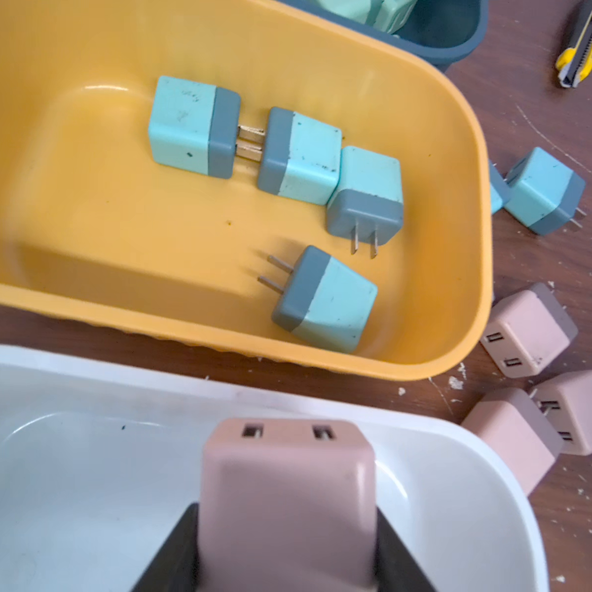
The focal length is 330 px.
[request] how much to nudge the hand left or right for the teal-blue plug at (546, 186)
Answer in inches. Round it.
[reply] 8 in to the right
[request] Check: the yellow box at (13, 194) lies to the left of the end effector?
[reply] yes
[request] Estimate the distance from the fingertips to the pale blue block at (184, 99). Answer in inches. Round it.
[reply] 8 in
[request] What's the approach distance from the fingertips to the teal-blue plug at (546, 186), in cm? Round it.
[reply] 19 cm
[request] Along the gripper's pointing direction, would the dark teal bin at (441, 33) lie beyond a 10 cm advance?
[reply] yes
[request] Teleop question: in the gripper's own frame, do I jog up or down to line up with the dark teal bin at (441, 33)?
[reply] up
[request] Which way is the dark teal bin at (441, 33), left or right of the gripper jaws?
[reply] right
